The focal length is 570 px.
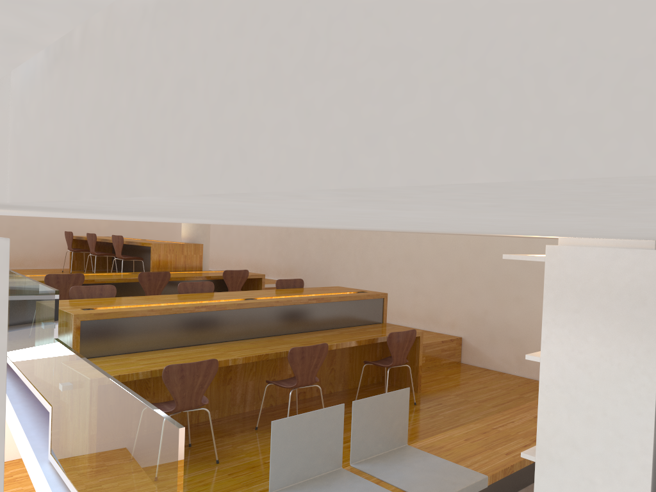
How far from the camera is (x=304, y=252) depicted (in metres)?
9.15

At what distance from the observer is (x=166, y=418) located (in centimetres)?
227

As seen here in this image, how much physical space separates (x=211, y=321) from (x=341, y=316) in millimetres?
1457

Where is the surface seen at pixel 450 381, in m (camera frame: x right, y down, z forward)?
(1.30, 1.44, 6.03)

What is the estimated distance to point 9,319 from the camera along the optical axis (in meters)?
5.03

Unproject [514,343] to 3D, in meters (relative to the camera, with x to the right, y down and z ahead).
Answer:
(2.11, 1.10, 6.44)

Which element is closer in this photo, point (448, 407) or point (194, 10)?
point (194, 10)

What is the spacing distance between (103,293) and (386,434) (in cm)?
290

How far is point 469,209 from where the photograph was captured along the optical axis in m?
0.26

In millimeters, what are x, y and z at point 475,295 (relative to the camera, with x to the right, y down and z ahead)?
(1771, 596, 6814)

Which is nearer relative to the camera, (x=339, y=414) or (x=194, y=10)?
(x=194, y=10)

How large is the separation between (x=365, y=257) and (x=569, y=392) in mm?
6391

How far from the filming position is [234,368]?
4667 millimetres

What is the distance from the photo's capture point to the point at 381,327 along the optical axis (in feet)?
18.6

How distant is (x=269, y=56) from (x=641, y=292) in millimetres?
1721

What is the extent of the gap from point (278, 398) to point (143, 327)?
1448mm

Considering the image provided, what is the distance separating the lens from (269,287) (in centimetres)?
884

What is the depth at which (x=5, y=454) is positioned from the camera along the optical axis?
9.76 meters

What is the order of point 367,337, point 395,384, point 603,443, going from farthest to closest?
point 395,384 > point 367,337 > point 603,443

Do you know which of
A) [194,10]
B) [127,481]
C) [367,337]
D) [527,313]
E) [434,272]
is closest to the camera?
[194,10]

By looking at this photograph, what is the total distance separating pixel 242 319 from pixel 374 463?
6.90ft

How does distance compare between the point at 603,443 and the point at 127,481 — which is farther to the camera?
the point at 127,481

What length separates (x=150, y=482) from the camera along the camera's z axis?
238 cm
